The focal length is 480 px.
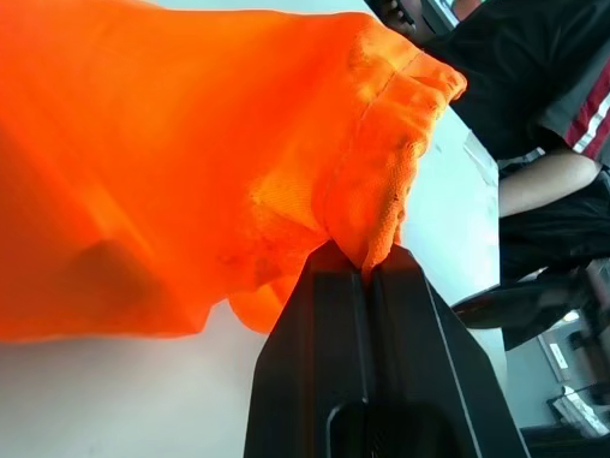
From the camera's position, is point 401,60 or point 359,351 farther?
point 401,60

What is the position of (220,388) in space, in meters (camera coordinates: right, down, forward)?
(-0.029, 0.054, 0.161)

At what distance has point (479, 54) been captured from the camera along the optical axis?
83.2 centimetres

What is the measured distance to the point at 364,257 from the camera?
0.256 ft

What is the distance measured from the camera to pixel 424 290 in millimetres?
71

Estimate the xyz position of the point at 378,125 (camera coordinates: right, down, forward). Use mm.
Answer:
(13, -19, 86)

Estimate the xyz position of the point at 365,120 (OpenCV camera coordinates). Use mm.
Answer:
(11, -20, 87)

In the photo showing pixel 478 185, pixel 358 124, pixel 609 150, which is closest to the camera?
pixel 358 124

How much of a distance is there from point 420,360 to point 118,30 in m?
0.125

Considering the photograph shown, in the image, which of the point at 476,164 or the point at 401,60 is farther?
the point at 476,164

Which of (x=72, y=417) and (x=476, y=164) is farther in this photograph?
(x=476, y=164)

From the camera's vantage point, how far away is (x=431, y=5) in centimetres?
116.2

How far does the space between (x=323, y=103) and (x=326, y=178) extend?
1.7cm

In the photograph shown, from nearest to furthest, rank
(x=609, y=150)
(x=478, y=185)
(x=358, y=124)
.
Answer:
(x=358, y=124) → (x=478, y=185) → (x=609, y=150)

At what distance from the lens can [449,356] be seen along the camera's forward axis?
63 millimetres

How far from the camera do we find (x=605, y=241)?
851mm

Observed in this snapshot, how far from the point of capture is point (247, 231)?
0.107 m

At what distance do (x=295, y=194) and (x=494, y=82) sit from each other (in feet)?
2.735

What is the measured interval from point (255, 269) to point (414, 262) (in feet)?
0.172

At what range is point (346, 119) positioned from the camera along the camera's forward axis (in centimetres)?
9.0

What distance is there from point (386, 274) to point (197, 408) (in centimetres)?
10.6

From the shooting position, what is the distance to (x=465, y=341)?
0.217 ft

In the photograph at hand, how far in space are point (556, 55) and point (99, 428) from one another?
2.907 ft
